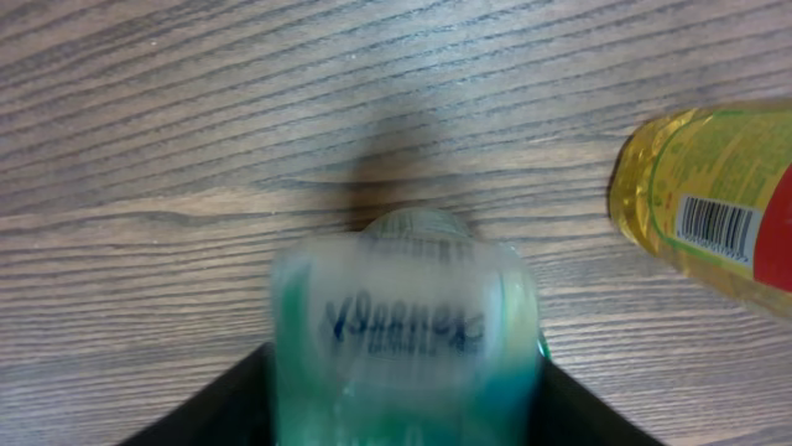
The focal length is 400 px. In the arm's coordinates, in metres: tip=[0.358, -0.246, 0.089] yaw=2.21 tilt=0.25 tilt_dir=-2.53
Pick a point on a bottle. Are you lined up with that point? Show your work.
Bottle: at (702, 177)
Going straight down, the gripper lands at: (393, 366)
Gap right in the picture: about 0.099 m
Gap up in the picture: about 0.041 m
Picture right, in the arm's axes = (cos(yaw), sin(yaw)) = (cos(2.21), sin(2.21)) = (-0.597, 0.803)
Picture up, in the arm's axes = (-sin(yaw), cos(yaw)) = (-0.803, -0.597)
Move = gap right * picture right + gap up * picture up = 0.099 * (-0.597, 0.803) + 0.041 * (-0.803, -0.597) = (-0.092, 0.055) m
Goal = tip + move = (0.358, -0.246) + (-0.092, 0.055) = (0.266, -0.191) m
Length of the move = sqrt((-0.092)^2 + 0.055^2) = 0.107 m
Lined up (within 0.02 m)? 0.107 >= 0.02, so no
